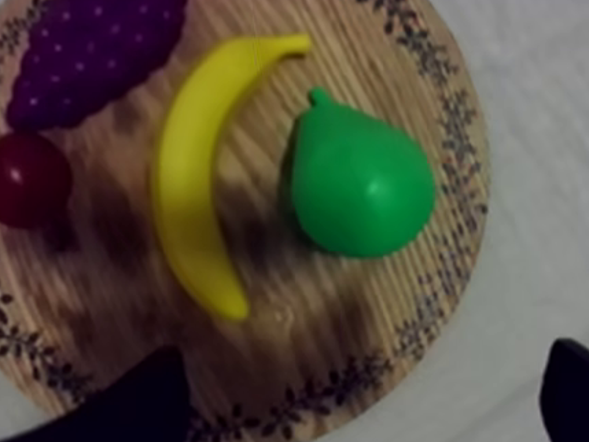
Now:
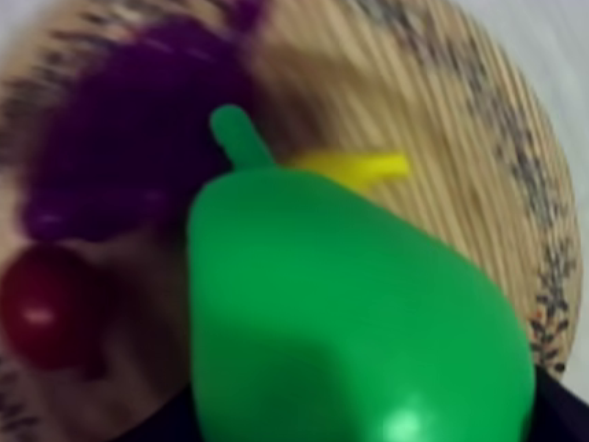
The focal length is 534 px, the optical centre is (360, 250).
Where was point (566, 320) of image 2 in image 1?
[477, 163]
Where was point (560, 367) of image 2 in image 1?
[482, 208]
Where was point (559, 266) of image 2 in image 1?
[460, 115]
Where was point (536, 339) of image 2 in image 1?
[450, 181]
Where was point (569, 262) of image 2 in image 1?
[469, 111]
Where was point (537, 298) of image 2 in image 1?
[444, 144]
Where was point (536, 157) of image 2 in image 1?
[423, 31]
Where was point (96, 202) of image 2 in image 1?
[63, 76]
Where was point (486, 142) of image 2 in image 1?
[375, 21]
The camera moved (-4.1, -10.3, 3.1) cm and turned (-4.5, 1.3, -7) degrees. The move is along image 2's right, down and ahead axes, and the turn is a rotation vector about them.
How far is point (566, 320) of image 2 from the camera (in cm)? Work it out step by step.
Same point in image 1: (477, 163)
Lens distortion: too large to triangulate
Depth by eye ≈ 26.5 cm
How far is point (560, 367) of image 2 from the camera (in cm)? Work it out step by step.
Same point in image 1: (482, 208)
Lens distortion: too large to triangulate
Depth by eye ≈ 26.8 cm
